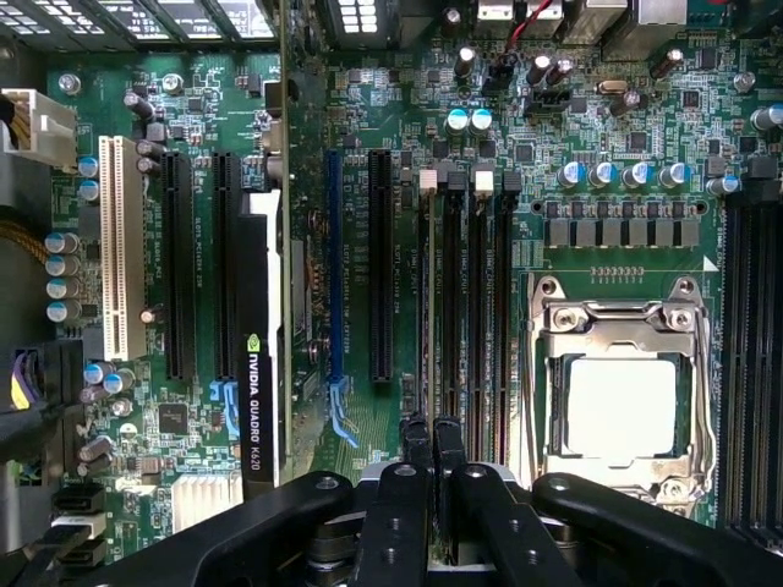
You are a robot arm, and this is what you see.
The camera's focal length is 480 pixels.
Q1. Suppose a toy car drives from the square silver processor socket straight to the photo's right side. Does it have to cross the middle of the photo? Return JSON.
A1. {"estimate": "no"}

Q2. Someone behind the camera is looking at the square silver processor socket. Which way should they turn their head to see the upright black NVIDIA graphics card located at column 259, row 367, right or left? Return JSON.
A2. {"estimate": "left"}

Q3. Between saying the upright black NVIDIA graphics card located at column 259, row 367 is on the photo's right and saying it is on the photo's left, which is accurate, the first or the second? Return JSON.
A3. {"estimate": "the second"}

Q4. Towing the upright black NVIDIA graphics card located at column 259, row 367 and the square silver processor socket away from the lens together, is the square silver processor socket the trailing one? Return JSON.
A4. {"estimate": "no"}

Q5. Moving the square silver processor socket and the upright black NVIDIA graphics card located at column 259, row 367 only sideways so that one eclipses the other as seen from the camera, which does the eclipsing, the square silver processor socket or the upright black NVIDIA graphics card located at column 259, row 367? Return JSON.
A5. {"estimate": "the upright black NVIDIA graphics card"}

